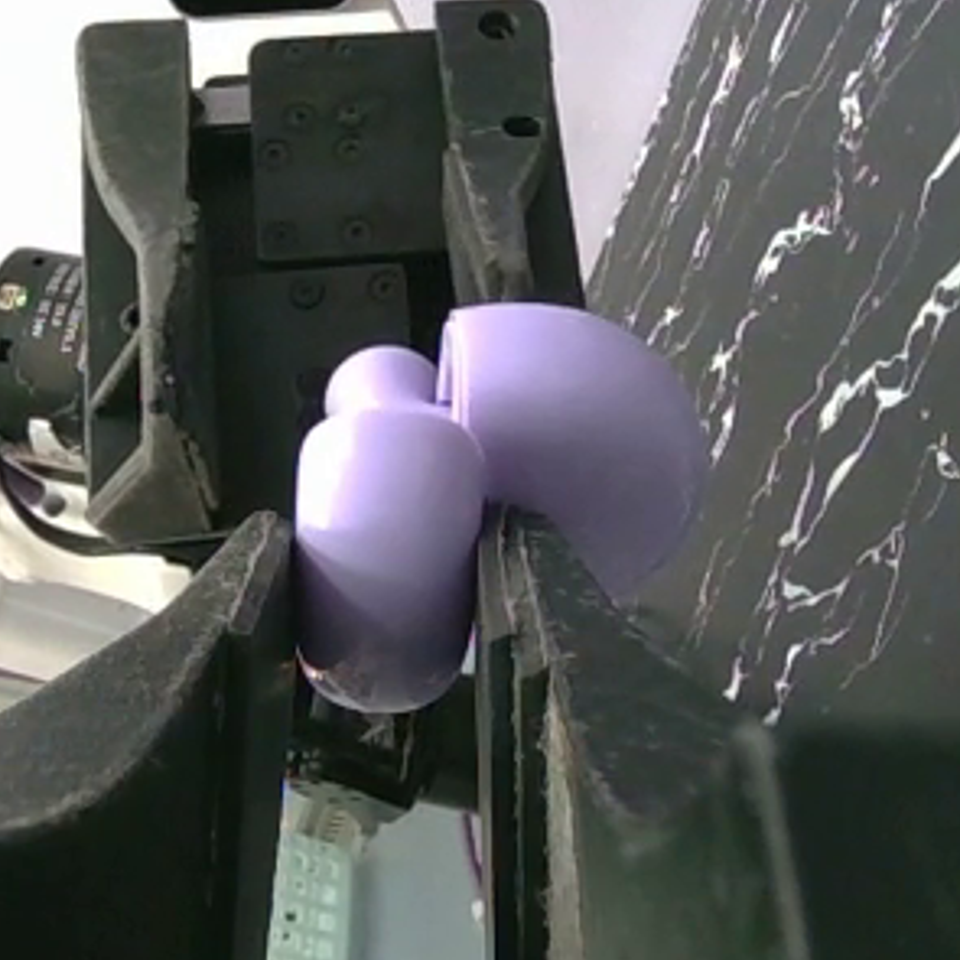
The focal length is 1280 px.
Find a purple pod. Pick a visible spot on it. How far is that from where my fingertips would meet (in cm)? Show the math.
Where the fingertips would meet: pixel (394, 530), depth ≈ 14.9 cm
Purple pod: pixel (580, 421), depth ≈ 13.8 cm
Ahead = object depth - fingertip depth = 13.8 - 14.9 = -1.1 cm
Right of the fingertips ≈ 2.1 cm
Down from the fingertips ≈ -1.3 cm
Straight-line distance = √(ahead² + right² + down²) = √((-1.1)² + 2.1² + (-1.3)²) = 2.7 cm
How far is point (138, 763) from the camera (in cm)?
7.3
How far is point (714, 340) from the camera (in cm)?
56.2
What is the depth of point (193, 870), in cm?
7.9
